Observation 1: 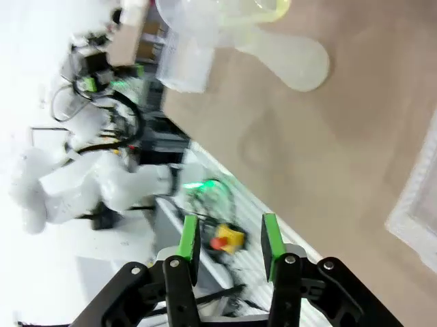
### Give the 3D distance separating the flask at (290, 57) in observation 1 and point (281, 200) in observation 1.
Looks like 10.9 inches.

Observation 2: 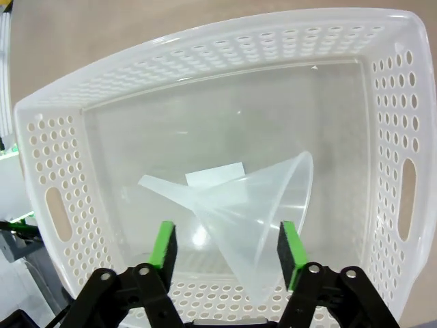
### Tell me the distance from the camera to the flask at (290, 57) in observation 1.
13.9 inches or so.

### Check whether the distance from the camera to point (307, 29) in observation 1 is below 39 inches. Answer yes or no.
yes

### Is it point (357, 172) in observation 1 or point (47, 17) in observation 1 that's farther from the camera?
Point (47, 17) in observation 1 is deeper.

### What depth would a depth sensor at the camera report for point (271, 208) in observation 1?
I'd estimate 20.1 inches.

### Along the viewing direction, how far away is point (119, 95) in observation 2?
Point (119, 95) in observation 2 sits about 8.0 inches away.

